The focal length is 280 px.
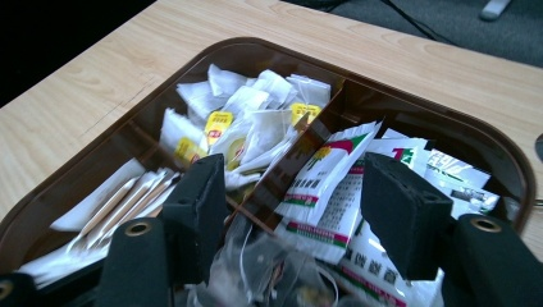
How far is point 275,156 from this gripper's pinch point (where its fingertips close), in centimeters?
8.0

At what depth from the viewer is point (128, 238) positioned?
0.202 ft

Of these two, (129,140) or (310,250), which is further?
(129,140)

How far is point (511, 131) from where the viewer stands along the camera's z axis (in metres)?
0.23

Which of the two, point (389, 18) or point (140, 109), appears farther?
point (389, 18)

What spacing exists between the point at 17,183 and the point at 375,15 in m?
1.56

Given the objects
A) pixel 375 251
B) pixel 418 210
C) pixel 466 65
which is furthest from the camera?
pixel 466 65

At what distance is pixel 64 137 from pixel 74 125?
0.056ft

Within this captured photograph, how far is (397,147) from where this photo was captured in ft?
0.62

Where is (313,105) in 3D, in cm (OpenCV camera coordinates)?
(3.5, -4.0, 23.2)

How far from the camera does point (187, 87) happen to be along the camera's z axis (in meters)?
0.24

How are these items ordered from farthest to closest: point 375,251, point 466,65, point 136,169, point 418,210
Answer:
point 466,65, point 136,169, point 375,251, point 418,210

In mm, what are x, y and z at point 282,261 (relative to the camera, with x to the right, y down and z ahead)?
(6, 58, 148)

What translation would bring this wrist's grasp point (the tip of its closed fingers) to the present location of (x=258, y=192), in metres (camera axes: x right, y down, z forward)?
(-0.017, 0.019, 0.066)

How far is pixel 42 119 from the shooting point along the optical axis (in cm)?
33.8

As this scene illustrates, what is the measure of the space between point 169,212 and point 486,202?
0.16 metres

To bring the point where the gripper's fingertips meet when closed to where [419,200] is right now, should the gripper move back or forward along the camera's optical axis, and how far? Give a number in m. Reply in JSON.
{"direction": "back", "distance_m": 0.042}

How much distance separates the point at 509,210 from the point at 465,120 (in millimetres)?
56

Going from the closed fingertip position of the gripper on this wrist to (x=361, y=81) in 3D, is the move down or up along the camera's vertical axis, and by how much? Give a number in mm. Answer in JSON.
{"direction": "up", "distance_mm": 59}

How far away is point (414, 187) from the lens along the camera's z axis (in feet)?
0.25

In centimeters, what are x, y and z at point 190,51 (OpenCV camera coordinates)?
(-10.5, -13.3, 36.2)

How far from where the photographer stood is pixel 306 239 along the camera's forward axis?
162 millimetres

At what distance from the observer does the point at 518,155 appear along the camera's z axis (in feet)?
0.50

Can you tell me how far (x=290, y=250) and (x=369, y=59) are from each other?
0.23 m

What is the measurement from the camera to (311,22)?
1.153 feet

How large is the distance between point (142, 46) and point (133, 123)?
21.7 centimetres

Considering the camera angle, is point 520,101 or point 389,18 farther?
point 389,18
